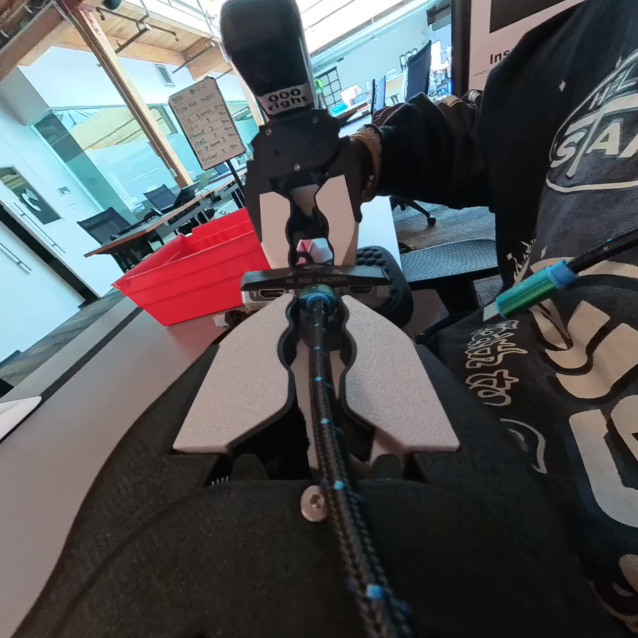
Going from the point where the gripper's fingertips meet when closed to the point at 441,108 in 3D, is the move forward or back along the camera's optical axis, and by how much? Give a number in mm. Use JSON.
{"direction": "forward", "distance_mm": 139}

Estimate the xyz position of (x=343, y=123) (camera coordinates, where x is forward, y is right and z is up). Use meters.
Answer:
(2.406, 0.223, 1.758)

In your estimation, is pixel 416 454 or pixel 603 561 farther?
pixel 603 561

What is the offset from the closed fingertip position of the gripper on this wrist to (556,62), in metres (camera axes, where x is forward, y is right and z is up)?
(0.053, 0.176, 0.179)

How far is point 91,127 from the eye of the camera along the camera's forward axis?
437.9 cm

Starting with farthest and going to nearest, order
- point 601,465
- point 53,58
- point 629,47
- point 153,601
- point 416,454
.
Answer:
1. point 53,58
2. point 629,47
3. point 601,465
4. point 416,454
5. point 153,601

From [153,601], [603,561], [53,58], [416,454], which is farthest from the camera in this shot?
[53,58]

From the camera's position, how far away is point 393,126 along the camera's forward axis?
28.6 cm

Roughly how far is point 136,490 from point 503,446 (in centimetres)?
8.1

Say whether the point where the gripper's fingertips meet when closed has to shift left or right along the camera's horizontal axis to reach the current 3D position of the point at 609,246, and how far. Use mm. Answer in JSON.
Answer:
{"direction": "right", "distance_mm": 125}

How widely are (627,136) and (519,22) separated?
1.323 ft

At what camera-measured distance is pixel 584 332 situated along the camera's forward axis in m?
0.133

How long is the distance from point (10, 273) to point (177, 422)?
5.425 metres

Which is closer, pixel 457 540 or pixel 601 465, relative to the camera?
pixel 457 540

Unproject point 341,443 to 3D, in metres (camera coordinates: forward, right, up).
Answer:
(0.063, 0.005, -0.029)

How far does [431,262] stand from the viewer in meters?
0.419

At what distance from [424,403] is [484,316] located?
21.7 cm

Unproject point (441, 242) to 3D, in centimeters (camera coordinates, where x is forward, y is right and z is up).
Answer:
(176.7, 80.6, 50.3)

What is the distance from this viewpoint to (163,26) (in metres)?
4.882

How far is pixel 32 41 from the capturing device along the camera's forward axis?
3374mm

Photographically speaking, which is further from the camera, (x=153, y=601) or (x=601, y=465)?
(x=601, y=465)

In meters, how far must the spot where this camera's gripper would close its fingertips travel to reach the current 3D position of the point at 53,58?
6.715

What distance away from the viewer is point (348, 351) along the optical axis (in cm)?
9.7

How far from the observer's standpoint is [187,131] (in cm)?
132.8

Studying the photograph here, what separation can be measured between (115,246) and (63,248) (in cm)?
283.4

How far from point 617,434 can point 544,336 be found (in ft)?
0.269

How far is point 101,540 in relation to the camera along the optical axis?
0.157ft
